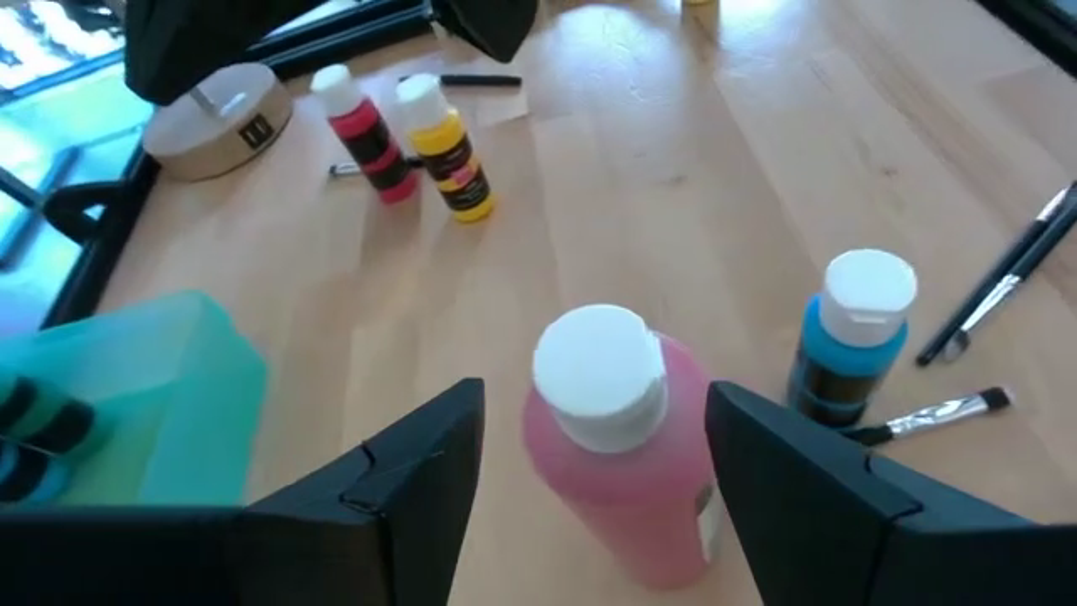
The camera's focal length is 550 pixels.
How wide do my fingers need to spread to hold the white cap at [596, 364]? In metres, please.
Answer: 0.027 meters
How far is the white cap at [596, 364] from the pink bottle at [615, 438]? In metres, please.
Answer: 0.017 meters
How far off is the pink bottle at [615, 438] from whoever took this picture? In metres, please.
Answer: 0.120 meters
I want to know how far the silver ferrule at [951, 411] is from the camera. In metres, please.
Answer: 0.237 meters
